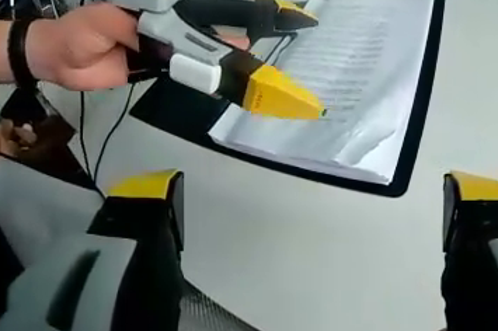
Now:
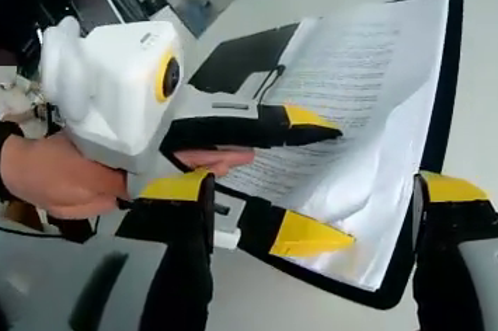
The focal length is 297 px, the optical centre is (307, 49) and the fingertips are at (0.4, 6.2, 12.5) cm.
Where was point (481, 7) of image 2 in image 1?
[461, 12]
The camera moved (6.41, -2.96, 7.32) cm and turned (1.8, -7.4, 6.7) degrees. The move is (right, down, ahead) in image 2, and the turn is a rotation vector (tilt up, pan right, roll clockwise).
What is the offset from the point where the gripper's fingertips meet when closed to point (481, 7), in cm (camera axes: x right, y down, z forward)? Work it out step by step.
Same point in image 1: (461, 12)
Lens distortion: too large to triangulate
Depth by eye ≈ 26.4 cm
Right of the camera ≈ 17.9 cm
Down from the camera ≈ -4.3 cm
Offset = (right, down, depth) - fingertips = (17.9, -4.3, 26.4) - (0.4, 6.2, 12.5) = (17.5, -10.5, 13.9) cm
Between the fingers? no
